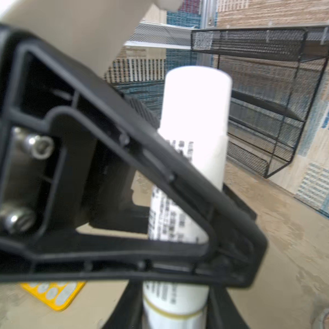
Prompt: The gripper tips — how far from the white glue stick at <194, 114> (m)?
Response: 0.074m

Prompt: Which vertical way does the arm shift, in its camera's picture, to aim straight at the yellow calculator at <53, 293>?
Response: down

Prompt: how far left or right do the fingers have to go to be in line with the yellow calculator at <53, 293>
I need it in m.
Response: left by 0.192m

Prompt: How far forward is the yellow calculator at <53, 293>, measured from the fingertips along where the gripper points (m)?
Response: 0.116m

